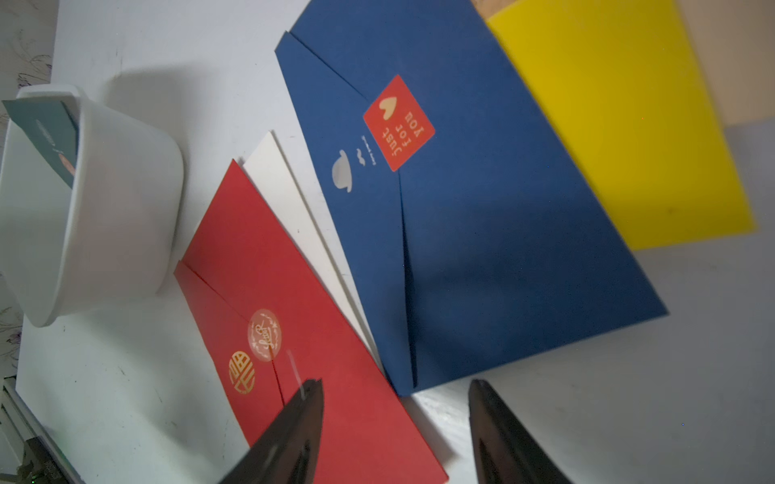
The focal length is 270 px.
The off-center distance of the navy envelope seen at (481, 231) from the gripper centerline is 1.4 inches to the right.
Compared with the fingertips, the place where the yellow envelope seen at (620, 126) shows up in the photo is higher.
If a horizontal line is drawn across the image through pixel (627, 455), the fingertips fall above it.
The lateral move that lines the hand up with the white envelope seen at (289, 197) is 2.6 inches to the left.
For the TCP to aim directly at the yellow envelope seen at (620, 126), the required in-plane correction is 3.0 inches to the right and 3.1 inches up.
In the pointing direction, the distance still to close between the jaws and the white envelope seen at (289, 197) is 4.1 inches.
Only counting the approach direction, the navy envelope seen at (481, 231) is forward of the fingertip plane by 1.6 inches.
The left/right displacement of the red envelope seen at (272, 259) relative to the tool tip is 3.1 inches to the left.
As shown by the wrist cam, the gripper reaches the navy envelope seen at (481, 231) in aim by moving up.
